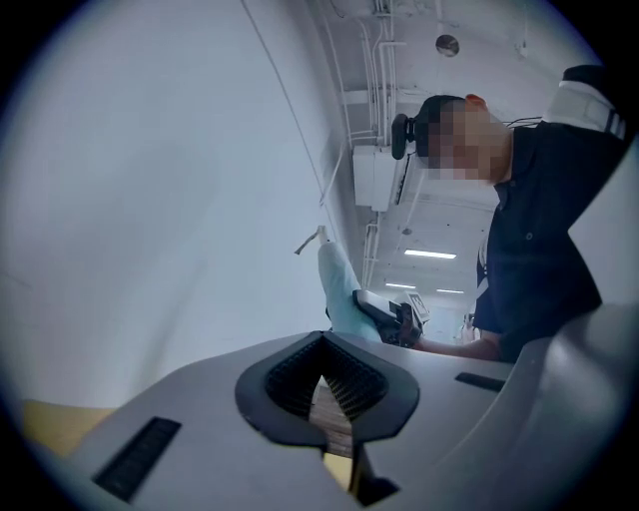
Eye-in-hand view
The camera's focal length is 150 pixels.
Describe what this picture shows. A wide-angle view past a pale gripper with a dark padded opening shows a person in a dark shirt and cap leaning in beside a white wall, with pipes and lights on the ceiling above.
What's the distance to the point seen at x=339, y=290 from the camera position? Reply in plain English. The depth is 0.2 meters.
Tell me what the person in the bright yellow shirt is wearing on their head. The shirt is dark, not yellow; they're wearing a dark cap.
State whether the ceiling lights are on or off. The ceiling lights are on.
For this image, is point x=185, y=234 less than 0.2 meters away from the camera? Write 1 for yes and 0 for no. 0
